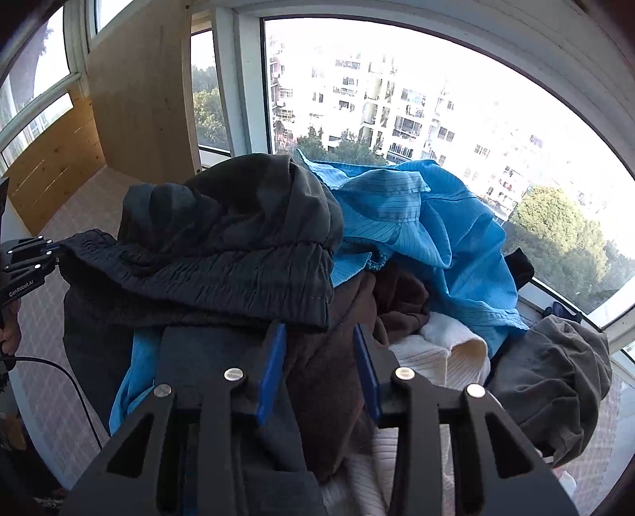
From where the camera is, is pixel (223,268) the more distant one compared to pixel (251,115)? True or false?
False.
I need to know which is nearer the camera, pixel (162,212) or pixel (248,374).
Pixel (248,374).
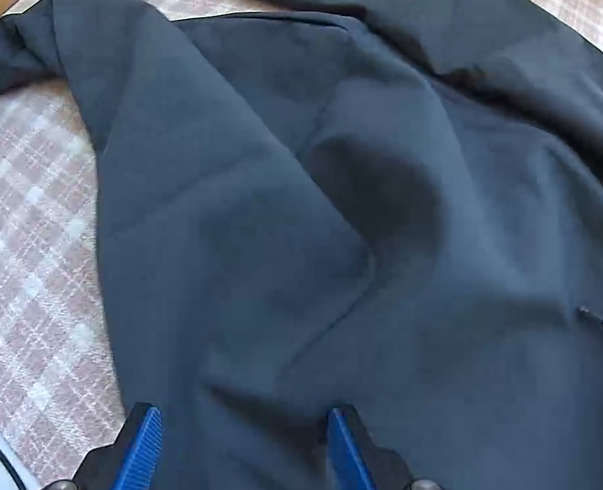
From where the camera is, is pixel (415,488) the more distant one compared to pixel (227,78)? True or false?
False.
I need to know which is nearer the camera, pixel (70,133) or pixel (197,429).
Pixel (197,429).
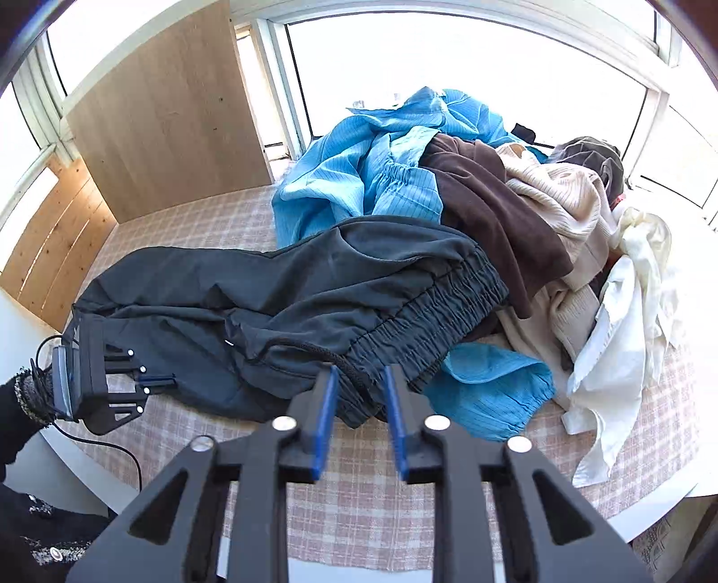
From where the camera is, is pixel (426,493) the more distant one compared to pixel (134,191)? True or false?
False.
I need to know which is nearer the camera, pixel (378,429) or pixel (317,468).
Pixel (317,468).
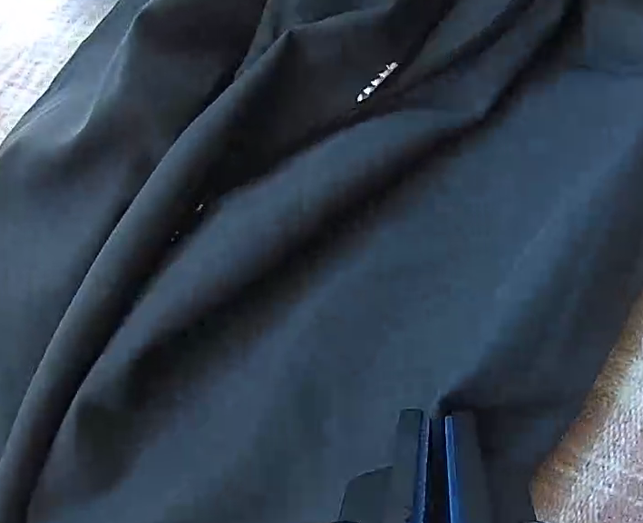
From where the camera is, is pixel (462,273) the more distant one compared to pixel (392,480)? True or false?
True.
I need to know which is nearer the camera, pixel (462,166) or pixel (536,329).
Pixel (536,329).
